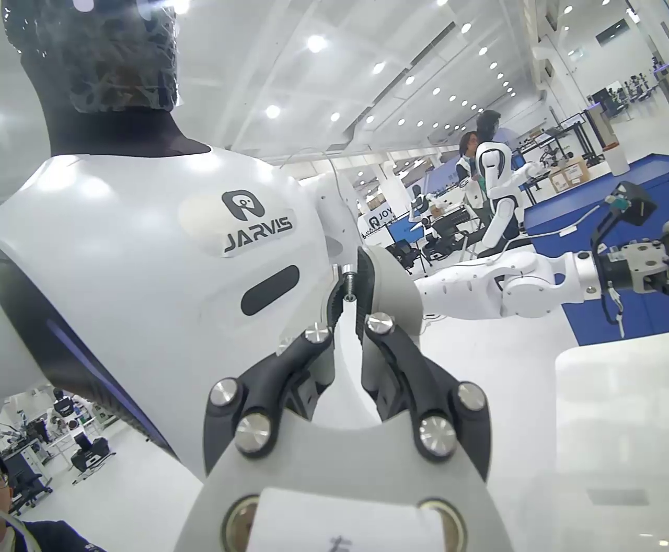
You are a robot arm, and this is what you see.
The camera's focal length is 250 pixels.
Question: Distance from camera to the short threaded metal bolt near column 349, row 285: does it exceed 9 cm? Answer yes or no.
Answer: yes

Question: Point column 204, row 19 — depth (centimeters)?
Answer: 257.7 cm

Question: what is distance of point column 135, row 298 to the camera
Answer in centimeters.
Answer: 15.6 cm

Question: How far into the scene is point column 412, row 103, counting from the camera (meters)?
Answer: 6.197 m

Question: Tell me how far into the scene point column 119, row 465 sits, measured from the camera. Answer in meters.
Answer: 2.490 m

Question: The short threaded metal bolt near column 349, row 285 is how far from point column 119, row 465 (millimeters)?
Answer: 4136 mm

